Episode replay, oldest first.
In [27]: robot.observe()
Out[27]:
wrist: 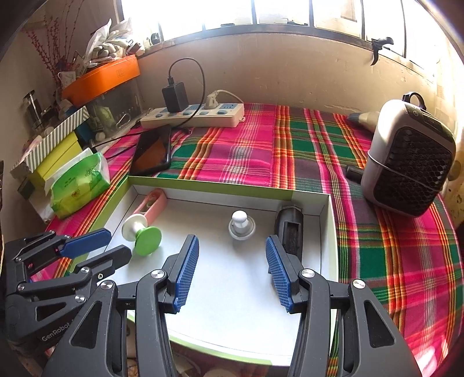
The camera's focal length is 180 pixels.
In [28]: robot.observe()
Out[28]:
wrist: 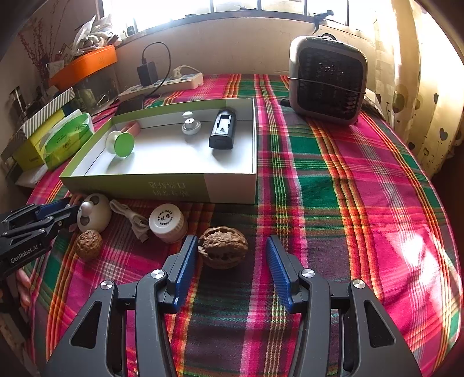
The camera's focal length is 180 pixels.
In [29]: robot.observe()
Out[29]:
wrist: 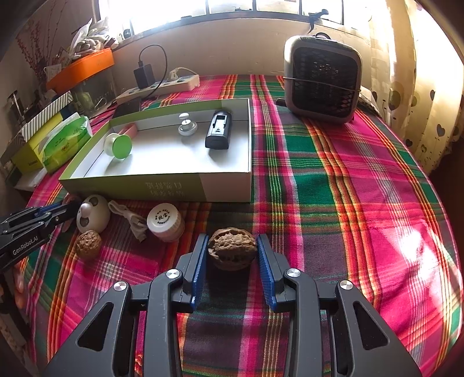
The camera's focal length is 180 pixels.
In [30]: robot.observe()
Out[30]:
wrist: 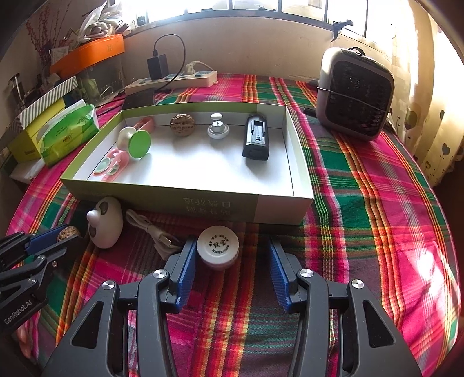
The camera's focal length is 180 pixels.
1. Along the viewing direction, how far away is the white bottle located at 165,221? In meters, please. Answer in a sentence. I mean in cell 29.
As far as I can tell, the white bottle located at 165,221 is 0.125 metres from the camera.
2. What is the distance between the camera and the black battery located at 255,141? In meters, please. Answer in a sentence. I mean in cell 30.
The black battery located at 255,141 is at a depth of 0.171 metres.
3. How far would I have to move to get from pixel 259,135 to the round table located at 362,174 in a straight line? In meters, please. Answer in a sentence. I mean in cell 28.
A straight line from pixel 259,135 to the round table located at 362,174 would be 0.135 metres long.
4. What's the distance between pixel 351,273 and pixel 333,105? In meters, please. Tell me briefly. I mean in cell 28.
The estimated distance from pixel 333,105 to pixel 351,273 is 0.221 metres.
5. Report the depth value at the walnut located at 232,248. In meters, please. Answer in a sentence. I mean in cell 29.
Looking through the camera, the walnut located at 232,248 is about 0.104 metres away.
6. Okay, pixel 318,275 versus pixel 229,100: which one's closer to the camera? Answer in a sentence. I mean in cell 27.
Between pixel 318,275 and pixel 229,100, the one more in the foreground is pixel 318,275.
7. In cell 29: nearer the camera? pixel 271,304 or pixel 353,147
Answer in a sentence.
Between pixel 353,147 and pixel 271,304, the nearer to the camera turns out to be pixel 271,304.
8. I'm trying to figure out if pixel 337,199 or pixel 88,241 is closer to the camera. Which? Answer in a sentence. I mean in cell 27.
Checking pixel 337,199 against pixel 88,241, the one with less depth is pixel 88,241.
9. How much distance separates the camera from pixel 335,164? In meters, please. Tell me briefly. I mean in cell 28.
Measured from the camera, pixel 335,164 is 0.174 metres away.
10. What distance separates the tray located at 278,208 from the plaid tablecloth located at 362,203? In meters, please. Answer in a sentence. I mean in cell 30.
distance from the tray located at 278,208 to the plaid tablecloth located at 362,203 is roughly 0.105 metres
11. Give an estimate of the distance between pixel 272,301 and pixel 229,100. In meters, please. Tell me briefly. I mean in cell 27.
The estimated distance from pixel 229,100 to pixel 272,301 is 0.446 metres.
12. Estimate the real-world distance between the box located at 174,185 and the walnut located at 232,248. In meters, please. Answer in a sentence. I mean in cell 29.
Between the box located at 174,185 and the walnut located at 232,248, the distance is 0.071 metres.
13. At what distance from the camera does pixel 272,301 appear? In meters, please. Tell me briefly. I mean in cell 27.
The scene depth at pixel 272,301 is 0.127 metres.
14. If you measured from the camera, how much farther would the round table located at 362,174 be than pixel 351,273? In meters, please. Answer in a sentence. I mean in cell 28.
From the camera, the round table located at 362,174 is more distant than pixel 351,273 by 0.060 metres.
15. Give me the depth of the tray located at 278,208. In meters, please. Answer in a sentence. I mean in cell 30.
The camera sees the tray located at 278,208 at a depth of 0.119 metres.
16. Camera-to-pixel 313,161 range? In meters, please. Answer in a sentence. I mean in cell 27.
The estimated depth of pixel 313,161 from the camera is 0.239 metres.
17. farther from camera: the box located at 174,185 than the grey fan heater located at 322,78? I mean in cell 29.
no
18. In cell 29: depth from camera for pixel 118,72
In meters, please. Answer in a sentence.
As far as I can tell, pixel 118,72 is 0.447 metres from the camera.
